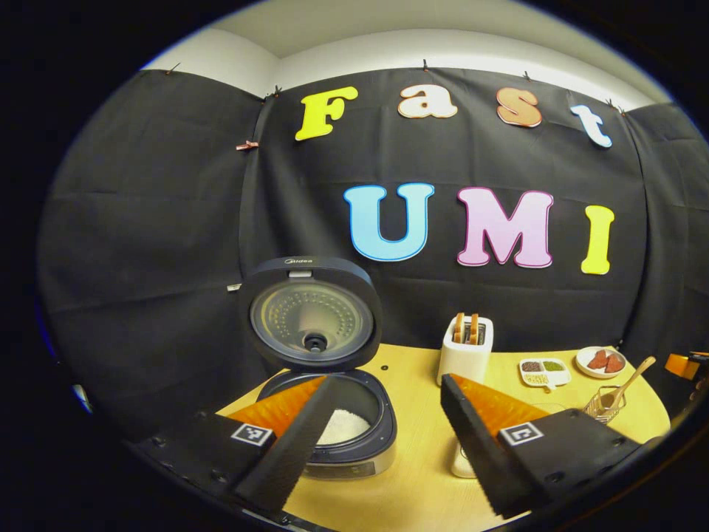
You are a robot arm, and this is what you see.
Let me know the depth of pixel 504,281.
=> 670 mm
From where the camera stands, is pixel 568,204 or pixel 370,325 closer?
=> Pixel 370,325
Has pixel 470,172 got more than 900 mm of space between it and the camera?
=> No
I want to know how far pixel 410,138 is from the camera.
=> 749 mm
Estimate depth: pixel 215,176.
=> 851 mm
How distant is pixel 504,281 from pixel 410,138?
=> 684 mm
